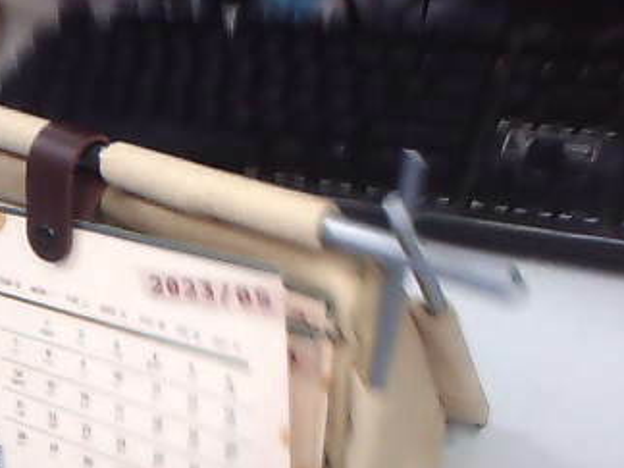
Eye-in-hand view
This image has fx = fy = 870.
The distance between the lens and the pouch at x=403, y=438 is 23.9 centimeters.
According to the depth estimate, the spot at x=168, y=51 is 50.1 centimeters from the camera.
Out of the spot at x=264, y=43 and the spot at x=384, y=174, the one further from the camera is the spot at x=264, y=43.
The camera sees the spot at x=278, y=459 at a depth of 23.1 centimeters.
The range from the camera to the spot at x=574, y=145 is 40.0 centimeters.
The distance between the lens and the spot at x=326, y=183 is 40.5 centimeters.
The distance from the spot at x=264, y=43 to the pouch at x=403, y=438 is 30.3 centimeters.
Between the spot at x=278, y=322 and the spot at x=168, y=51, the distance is 32.0 centimeters.
